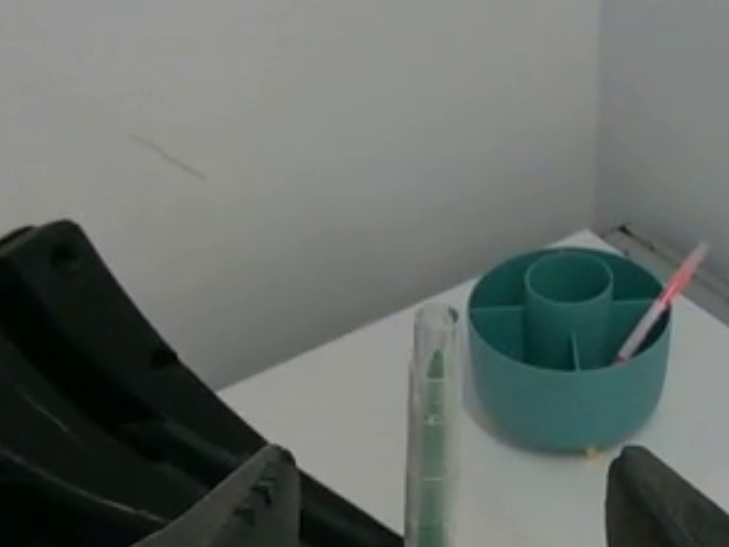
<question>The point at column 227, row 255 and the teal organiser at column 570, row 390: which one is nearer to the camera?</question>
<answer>Pretty sure it's the teal organiser at column 570, row 390.</answer>
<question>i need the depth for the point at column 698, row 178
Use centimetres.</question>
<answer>The depth is 88.4 centimetres.</answer>
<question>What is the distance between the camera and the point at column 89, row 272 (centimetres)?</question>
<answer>It's roughly 23.1 centimetres from the lens.</answer>
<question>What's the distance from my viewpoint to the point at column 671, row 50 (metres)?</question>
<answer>About 0.859 metres.</answer>
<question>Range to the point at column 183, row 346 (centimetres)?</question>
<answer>About 88.2 centimetres from the camera.</answer>
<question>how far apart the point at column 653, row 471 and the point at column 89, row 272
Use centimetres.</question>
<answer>My estimate is 14.9 centimetres.</answer>
